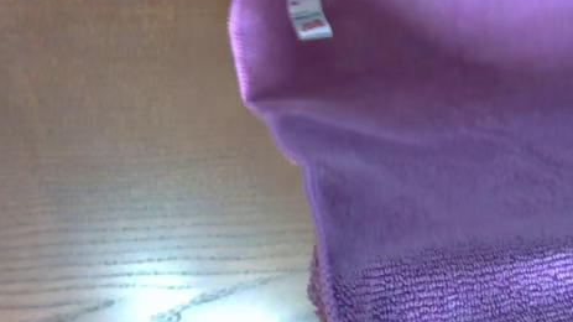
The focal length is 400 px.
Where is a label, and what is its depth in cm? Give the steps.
Location: (303, 8)
Endpoints: (289, 18), (320, 9)
Size in the image = sqrt((320 - 289)**2 + (18 - 9)**2) = 32 px
True size ~ 2.0 cm
Distance = focal length * true size / size in the image = 400 * 2.0 / 32 = 25.0 cm
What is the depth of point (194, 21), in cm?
23.7
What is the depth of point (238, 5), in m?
0.23
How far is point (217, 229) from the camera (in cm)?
26.1
